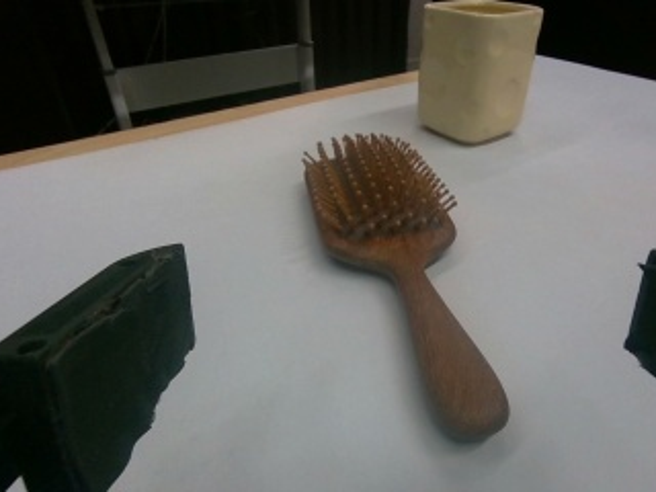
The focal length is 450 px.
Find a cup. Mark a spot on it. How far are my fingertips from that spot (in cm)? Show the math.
Where the fingertips would meet: pixel (406, 275), depth ≈ 11.4 cm
Cup: pixel (478, 31), depth ≈ 35.4 cm
Ahead = object depth - fingertip depth = 35.4 - 11.4 = 24.0 cm
Right of the fingertips ≈ 7.8 cm
Down from the fingertips ≈ -17.9 cm
Distance = sqrt(ahead^2 + right^2 + down^2) = sqrt(24.0^2 + 7.8^2 + (-17.9)^2) = 30.9 cm
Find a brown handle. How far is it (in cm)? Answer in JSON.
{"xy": [464, 386], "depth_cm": 17.3}
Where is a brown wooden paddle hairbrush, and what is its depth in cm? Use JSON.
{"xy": [382, 201], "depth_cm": 26.4}
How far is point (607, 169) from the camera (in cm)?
37.4
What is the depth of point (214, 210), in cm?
31.4
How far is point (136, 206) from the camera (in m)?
0.318
